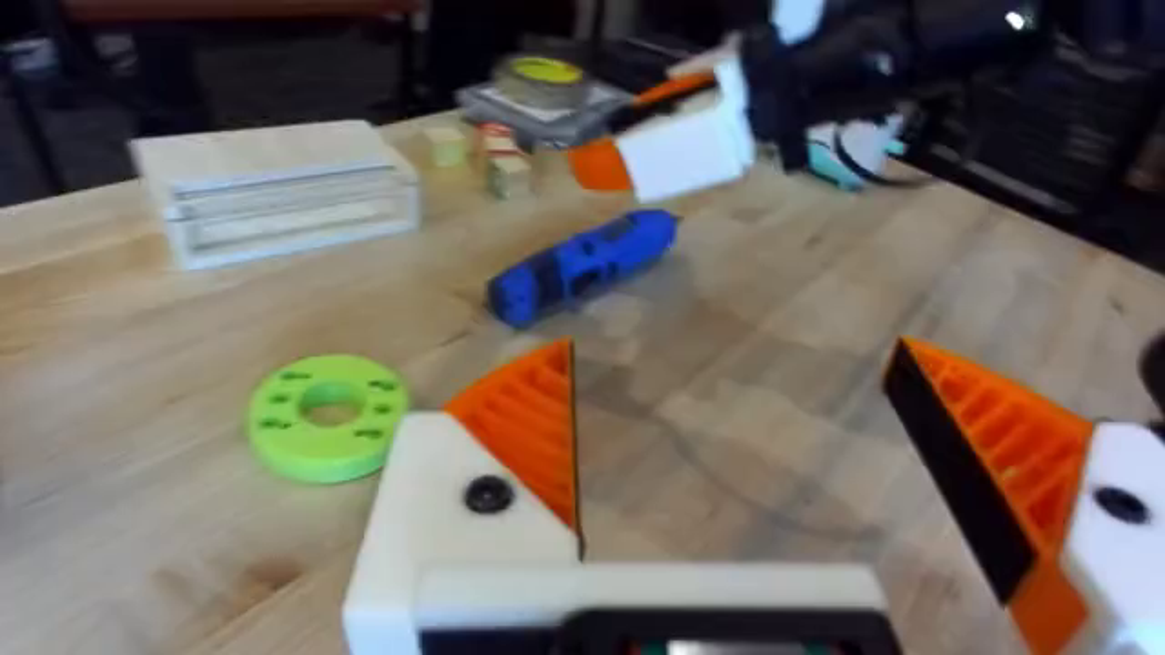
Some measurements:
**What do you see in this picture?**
A wooden table holds a white box, a blue tool-like object, a green ring and some small items, with orange-and-white gripper fingers in front and another robot arm reaching in.

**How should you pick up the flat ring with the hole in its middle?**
Grip it gently by its rim.

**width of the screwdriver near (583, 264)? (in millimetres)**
About 50 millimetres, judging by the image.

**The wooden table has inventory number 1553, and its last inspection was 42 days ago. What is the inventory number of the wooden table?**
The wooden table's inventory number is 1553.

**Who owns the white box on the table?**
I can't tell from the photo.

